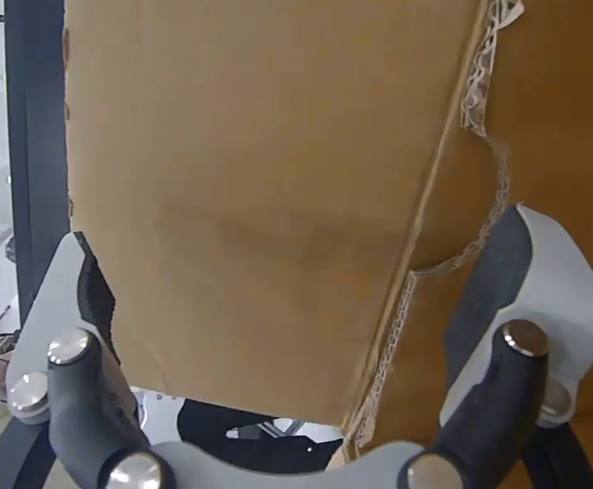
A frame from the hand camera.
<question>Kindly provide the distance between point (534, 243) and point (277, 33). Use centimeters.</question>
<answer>8.6 centimeters</answer>
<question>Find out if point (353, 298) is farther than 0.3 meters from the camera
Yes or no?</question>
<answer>no</answer>
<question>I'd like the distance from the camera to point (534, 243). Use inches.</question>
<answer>3.1 inches</answer>
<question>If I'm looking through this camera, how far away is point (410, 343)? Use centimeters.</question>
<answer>15.3 centimeters</answer>
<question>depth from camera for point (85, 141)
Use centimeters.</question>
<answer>12.7 centimeters</answer>
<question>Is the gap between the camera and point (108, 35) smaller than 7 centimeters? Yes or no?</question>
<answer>no</answer>
